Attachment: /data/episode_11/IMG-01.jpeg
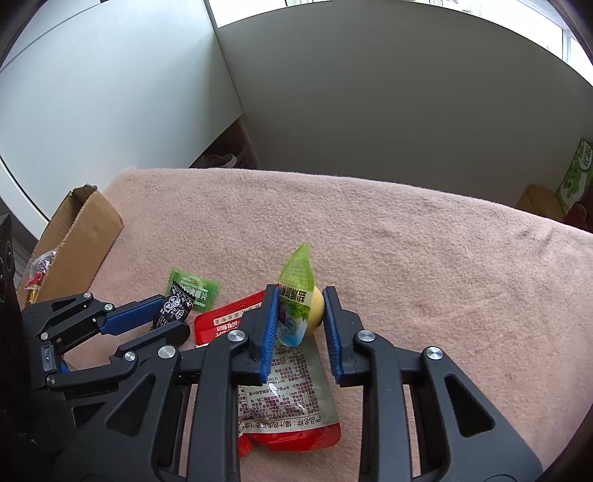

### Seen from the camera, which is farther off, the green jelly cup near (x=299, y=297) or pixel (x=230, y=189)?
pixel (x=230, y=189)

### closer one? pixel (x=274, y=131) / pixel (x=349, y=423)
Should be pixel (x=349, y=423).

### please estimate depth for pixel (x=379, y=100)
The camera is 0.488 m from pixel (x=379, y=100).

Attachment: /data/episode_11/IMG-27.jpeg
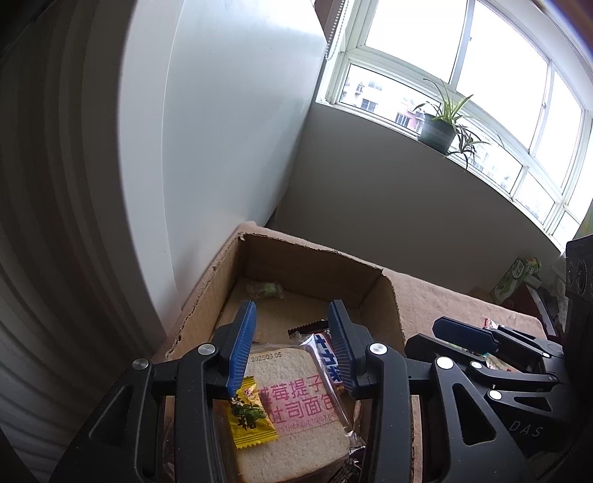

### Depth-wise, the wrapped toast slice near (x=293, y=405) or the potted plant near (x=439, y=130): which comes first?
It's the wrapped toast slice.

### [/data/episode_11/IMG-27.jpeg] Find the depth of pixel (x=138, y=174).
0.098 m, roughly.

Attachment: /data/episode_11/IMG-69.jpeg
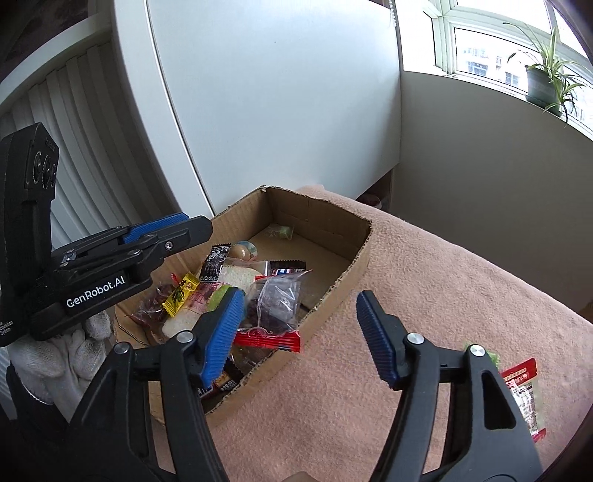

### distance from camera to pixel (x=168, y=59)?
It's roughly 0.170 m from the lens.

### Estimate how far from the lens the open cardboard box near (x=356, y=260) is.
About 0.185 m.

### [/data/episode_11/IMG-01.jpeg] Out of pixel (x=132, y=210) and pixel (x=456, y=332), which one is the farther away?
Pixel (x=132, y=210) is further.

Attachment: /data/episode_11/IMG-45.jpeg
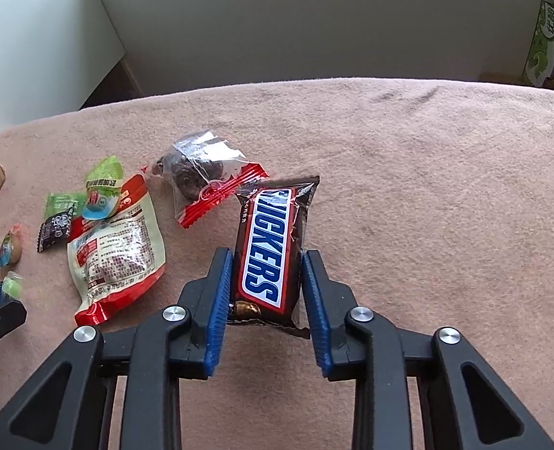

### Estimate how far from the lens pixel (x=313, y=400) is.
0.120 m or so.

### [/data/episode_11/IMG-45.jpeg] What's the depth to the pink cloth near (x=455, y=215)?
Roughly 0.151 m.

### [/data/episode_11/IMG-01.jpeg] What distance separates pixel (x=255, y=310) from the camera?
Its depth is about 0.098 m.

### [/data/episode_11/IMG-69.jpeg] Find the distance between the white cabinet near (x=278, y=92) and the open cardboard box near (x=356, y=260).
My estimate is 0.271 m.

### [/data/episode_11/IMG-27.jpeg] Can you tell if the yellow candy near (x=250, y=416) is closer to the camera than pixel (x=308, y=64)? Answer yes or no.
Yes

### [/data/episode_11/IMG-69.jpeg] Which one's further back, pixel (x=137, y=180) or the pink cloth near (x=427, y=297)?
I think pixel (x=137, y=180).

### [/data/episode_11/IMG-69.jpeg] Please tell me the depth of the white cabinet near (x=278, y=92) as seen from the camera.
Roughly 0.298 m from the viewpoint.

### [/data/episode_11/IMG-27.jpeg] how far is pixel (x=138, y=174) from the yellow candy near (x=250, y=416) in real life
Estimated: 0.155 m.

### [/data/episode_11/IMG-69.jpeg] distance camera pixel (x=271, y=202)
Looks like 0.314 m.

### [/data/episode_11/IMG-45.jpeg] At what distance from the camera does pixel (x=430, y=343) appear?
It's 0.075 m away.

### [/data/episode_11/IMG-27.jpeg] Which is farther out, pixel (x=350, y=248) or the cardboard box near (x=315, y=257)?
That would be pixel (x=350, y=248).

